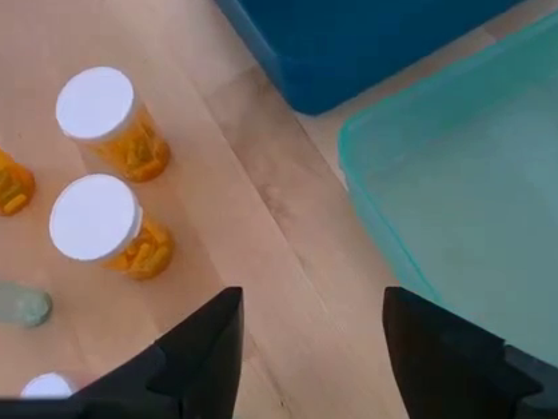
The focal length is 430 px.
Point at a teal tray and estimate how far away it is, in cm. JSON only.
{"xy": [521, 164], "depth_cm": 25.1}
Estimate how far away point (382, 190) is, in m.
0.257
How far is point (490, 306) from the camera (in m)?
0.230
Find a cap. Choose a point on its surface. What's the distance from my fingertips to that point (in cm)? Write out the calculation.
Where the fingertips would meet: pixel (312, 307), depth: about 10.9 cm
Cap: pixel (98, 214), depth: about 20.2 cm
Ahead = object depth - fingertip depth = 20.2 - 10.9 = 9.3 cm
Right of the fingertips: about -9.2 cm
Down from the fingertips: about -2.8 cm
Total distance = sqrt(ahead^2 + right^2 + down^2) = sqrt(9.3^2 + (-9.2)^2 + (-2.8)^2) = 13.4 cm
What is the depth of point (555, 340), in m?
0.221
